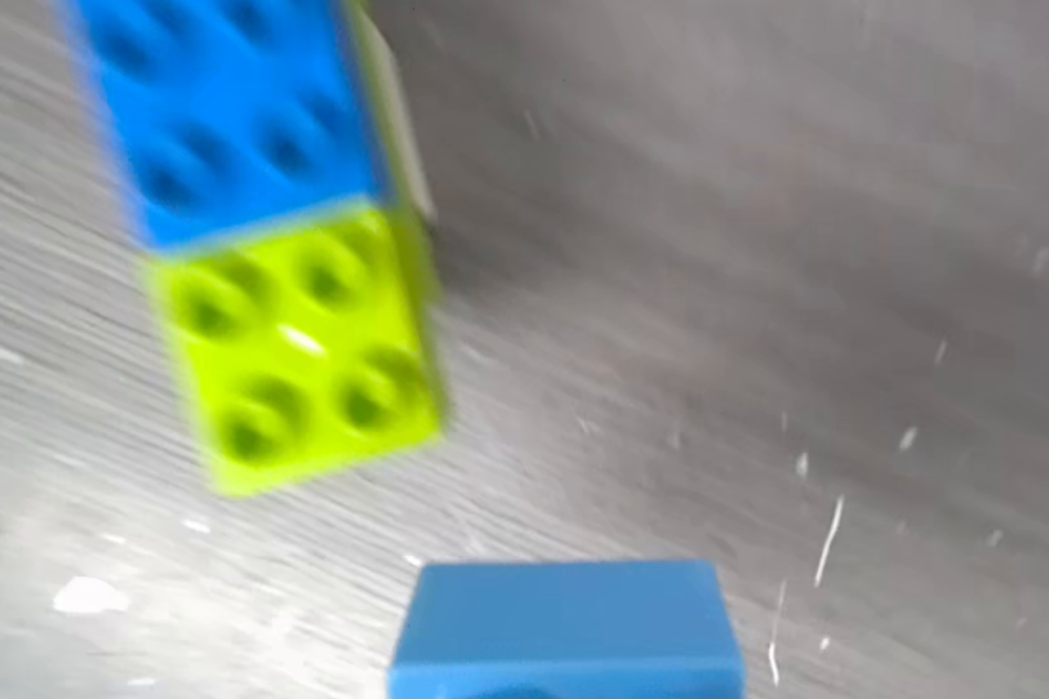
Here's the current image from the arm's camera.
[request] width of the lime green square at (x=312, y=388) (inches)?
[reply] 1.3 inches.
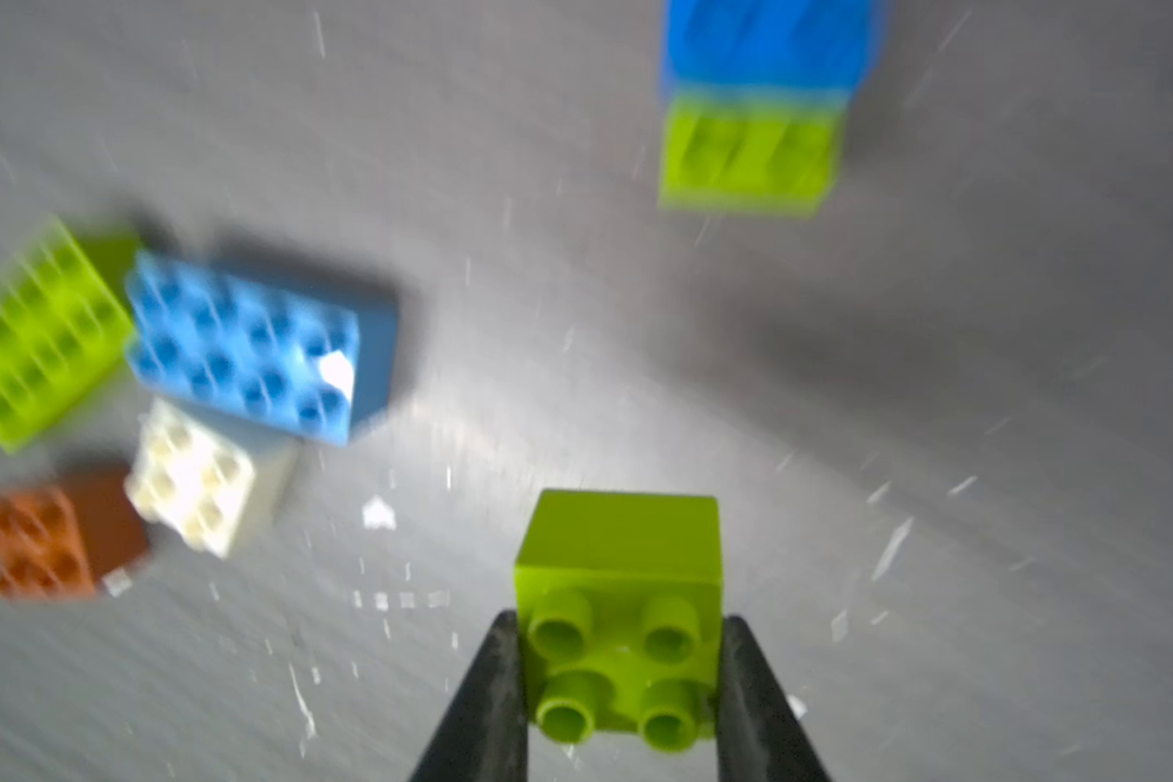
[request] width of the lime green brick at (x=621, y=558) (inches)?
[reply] 1.2 inches.
